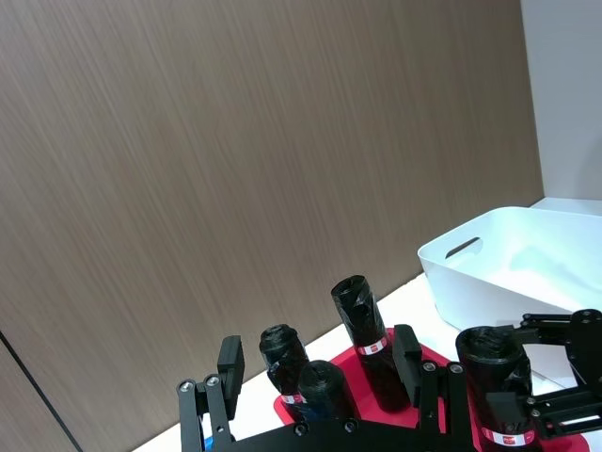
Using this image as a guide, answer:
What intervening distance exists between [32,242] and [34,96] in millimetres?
167

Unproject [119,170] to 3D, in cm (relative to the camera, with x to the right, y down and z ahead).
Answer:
(-23.0, -6.3, 46.2)

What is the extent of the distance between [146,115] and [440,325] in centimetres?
50.8

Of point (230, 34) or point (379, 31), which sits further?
point (379, 31)

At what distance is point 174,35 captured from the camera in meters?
0.471

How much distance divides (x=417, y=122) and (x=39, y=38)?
0.560 metres

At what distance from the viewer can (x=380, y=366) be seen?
407 mm

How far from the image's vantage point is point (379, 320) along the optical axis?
41.2cm

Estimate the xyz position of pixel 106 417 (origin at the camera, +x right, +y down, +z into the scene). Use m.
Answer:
(-0.260, 0.259, 0.485)

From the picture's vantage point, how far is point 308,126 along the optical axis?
1.867ft

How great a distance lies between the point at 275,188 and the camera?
55.7cm

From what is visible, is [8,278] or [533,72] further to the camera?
[533,72]

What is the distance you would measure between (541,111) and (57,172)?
889mm

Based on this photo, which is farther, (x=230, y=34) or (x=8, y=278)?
(x=230, y=34)

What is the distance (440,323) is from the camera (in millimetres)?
559

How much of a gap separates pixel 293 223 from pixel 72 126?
12.49 inches

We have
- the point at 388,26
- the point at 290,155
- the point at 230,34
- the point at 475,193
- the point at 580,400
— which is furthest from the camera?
the point at 475,193

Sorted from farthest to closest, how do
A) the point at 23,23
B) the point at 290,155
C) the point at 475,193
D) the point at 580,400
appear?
the point at 475,193 → the point at 290,155 → the point at 23,23 → the point at 580,400

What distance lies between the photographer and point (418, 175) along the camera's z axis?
2.226ft

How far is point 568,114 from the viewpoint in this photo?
74.1cm

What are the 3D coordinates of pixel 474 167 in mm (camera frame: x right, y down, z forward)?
(345, -109, 742)

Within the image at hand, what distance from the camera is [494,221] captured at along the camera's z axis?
59.7 cm

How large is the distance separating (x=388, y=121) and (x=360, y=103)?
6.3 centimetres
